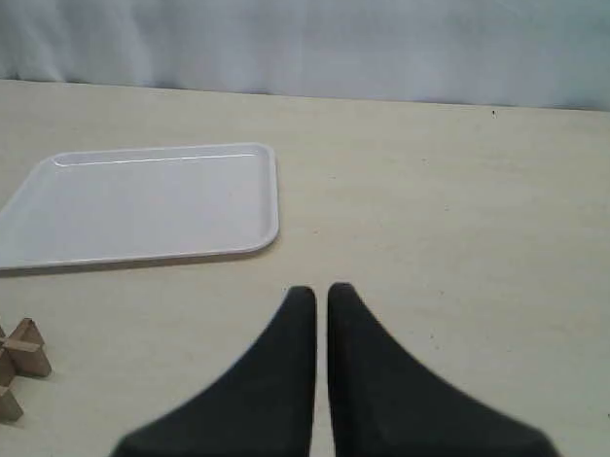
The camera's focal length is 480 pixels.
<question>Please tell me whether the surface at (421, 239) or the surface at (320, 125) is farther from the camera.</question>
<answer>surface at (320, 125)</answer>
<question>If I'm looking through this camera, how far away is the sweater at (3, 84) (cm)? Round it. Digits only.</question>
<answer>can't see any sweater</answer>
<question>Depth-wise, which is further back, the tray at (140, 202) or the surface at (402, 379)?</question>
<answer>tray at (140, 202)</answer>
